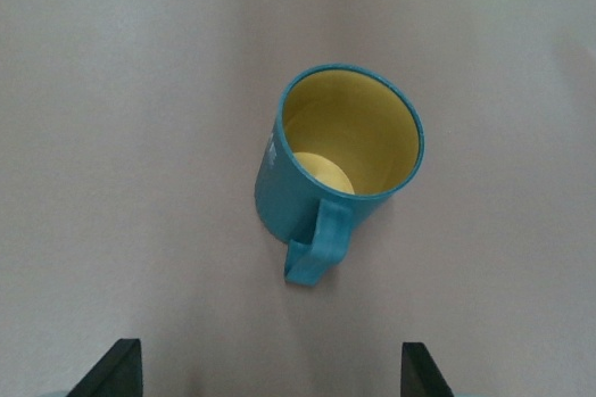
The gripper-frame move from the fingertips to the cup at (x=336, y=162) is 3.5 centimeters right, 6.4 centimeters up and 15.8 centimeters forward.
